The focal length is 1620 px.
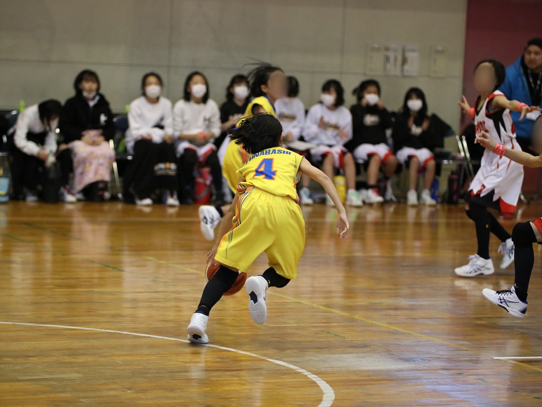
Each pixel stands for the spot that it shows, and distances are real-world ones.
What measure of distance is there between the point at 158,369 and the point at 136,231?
799cm

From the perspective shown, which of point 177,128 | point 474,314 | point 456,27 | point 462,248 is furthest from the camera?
point 456,27

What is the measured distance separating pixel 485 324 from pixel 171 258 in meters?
3.66

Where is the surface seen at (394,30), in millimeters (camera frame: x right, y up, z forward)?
(1797, 2513, 23573)

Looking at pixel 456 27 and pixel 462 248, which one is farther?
pixel 456 27

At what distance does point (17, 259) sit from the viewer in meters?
10.7

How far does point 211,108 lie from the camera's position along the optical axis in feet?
66.2

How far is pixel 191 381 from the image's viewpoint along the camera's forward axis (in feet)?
19.3

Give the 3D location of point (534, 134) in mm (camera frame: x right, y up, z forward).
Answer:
(1383, 361, 8500)

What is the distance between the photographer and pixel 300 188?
21206 mm

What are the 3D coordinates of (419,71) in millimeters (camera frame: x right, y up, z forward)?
(2185, 1935, 23825)

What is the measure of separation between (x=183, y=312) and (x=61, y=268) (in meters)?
2.27

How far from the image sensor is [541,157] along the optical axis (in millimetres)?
8641

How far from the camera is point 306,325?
7.86m

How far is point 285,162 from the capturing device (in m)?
7.52

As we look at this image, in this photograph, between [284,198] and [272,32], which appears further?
[272,32]

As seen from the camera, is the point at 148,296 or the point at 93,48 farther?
the point at 93,48

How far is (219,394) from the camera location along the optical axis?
5.60 meters

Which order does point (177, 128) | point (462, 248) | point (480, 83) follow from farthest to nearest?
point (177, 128) → point (462, 248) → point (480, 83)

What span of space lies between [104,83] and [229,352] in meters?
15.2

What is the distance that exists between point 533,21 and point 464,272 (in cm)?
1452

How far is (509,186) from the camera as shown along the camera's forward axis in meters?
11.0

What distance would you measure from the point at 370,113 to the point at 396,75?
2.35m
